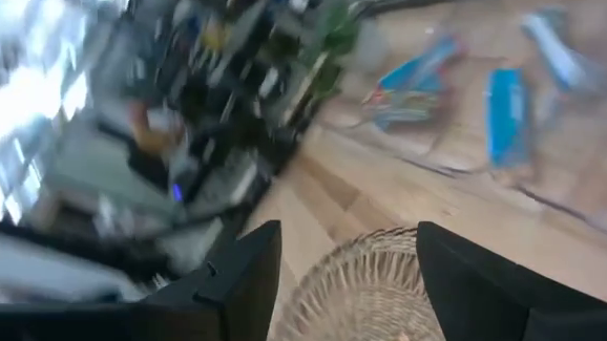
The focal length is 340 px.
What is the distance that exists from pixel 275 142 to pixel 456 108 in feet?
1.33

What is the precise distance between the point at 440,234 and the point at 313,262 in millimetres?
426

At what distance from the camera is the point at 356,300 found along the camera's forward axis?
393 millimetres

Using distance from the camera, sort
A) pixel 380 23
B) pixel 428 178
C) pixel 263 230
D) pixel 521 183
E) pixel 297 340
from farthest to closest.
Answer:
pixel 380 23, pixel 297 340, pixel 428 178, pixel 521 183, pixel 263 230

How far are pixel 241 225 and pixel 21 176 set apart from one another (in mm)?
1278

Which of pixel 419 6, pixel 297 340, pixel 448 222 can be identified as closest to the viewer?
pixel 448 222

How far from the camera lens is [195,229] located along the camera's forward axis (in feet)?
2.45

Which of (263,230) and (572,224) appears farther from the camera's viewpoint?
(572,224)

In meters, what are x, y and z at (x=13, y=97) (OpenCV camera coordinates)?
(-1.193, -0.302, 1.444)

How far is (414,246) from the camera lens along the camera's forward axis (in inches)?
14.22

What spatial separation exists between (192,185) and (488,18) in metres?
1.02

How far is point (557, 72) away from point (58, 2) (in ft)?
5.70

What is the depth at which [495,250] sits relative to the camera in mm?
294

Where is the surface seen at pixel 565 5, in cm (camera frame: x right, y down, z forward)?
(27.5, -17.3, 34.4)

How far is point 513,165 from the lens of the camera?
0.31 metres

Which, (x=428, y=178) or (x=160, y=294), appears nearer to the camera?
(x=160, y=294)

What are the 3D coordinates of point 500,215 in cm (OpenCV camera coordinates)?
(18.2, 4.2, 30.5)

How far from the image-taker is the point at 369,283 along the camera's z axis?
1.270 feet

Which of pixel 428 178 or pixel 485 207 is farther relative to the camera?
pixel 428 178

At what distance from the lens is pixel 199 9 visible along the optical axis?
4.470 feet

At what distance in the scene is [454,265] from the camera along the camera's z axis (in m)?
0.08

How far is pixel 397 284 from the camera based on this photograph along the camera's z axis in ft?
1.17

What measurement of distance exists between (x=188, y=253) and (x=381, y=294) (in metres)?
0.59
